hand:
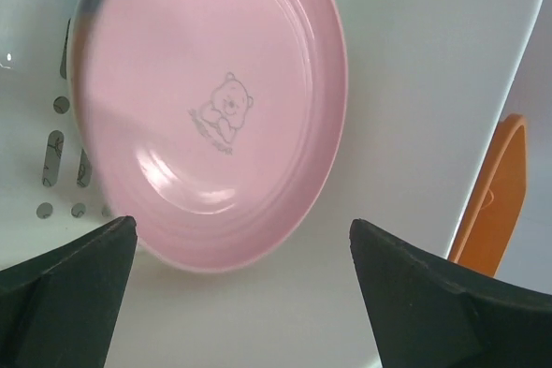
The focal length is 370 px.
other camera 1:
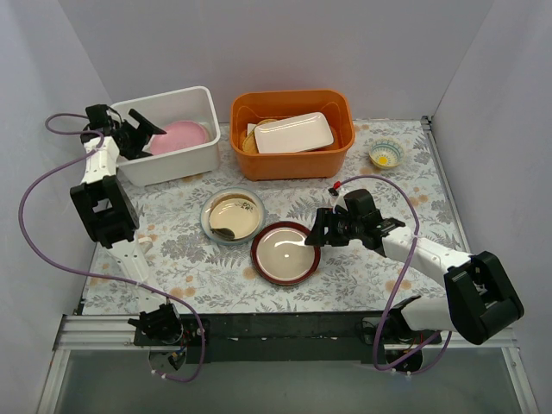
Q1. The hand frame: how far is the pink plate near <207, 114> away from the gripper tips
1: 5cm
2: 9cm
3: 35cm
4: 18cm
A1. 2

